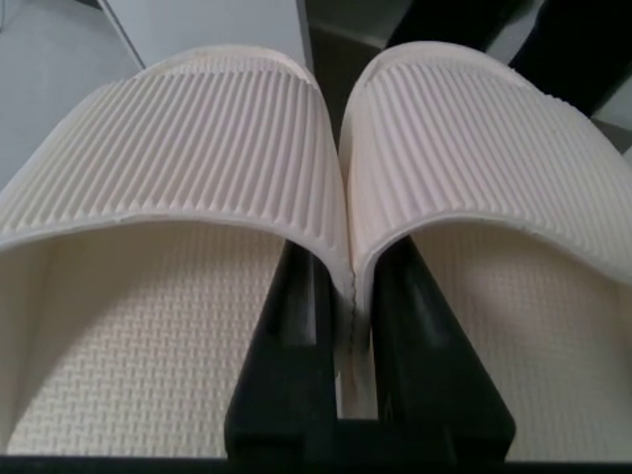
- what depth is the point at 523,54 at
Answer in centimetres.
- 40.2 centimetres
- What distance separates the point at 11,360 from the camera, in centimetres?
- 12.8 centimetres
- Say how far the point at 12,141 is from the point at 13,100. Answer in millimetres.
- 126 millimetres
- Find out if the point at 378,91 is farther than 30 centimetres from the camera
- nope
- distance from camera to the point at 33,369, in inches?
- 5.3 inches
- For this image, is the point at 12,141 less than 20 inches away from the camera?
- nope
